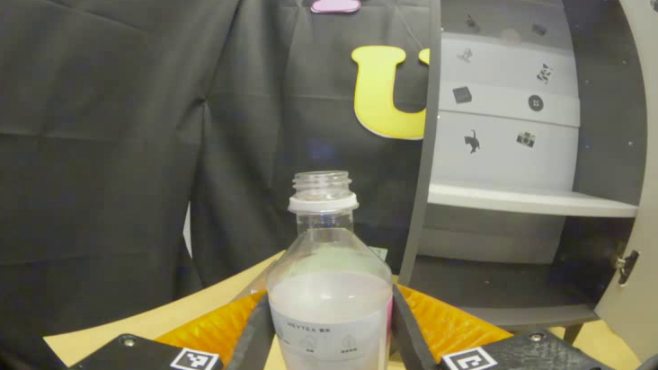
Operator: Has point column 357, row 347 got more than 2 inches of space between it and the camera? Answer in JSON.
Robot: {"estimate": true}
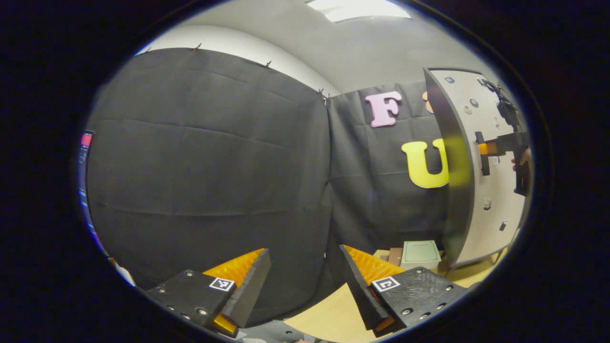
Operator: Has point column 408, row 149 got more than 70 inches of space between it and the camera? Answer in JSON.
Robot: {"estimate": false}
